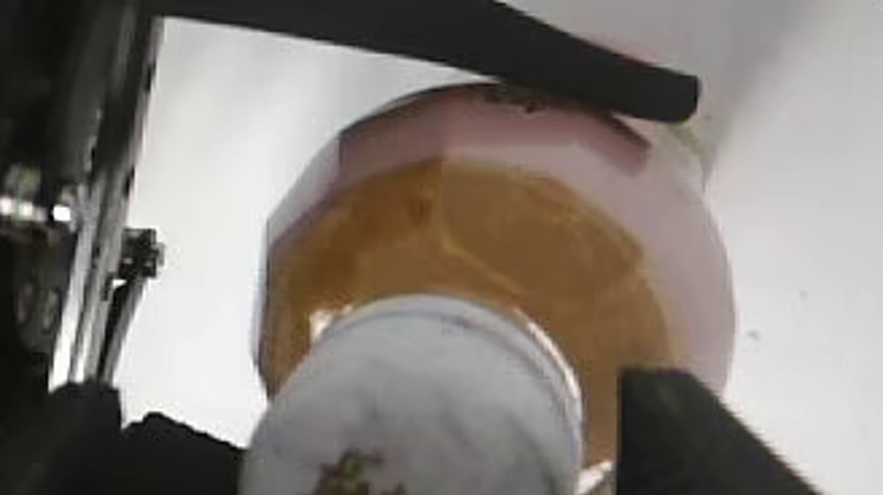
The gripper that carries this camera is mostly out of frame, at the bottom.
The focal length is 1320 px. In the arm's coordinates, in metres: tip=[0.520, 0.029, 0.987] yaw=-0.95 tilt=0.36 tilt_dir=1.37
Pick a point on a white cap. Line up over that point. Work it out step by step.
White cap: at (410, 474)
Going straight down, the gripper lands at: (370, 474)
Offset right in the picture ≈ 0.005 m
Offset up in the picture ≈ 0.002 m
Picture right, in the arm's axes = (cos(yaw), sin(yaw)) = (cos(-0.95), sin(-0.95)) = (0.582, -0.813)
Picture up, in the arm's axes = (-sin(yaw), cos(yaw)) = (0.813, 0.582)
Move = offset right * picture right + offset up * picture up = 0.005 * (0.582, -0.813) + 0.002 * (0.813, 0.582) = (0.005, -0.003) m
Target = tip + move = (0.520, 0.029) + (0.005, -0.003) = (0.525, 0.026) m
Length of the move = sqrt(0.005^2 + (-0.003)^2) = 0.006 m
Lined up before moving (within 0.02 m)? 0.006 < 0.02, so yes
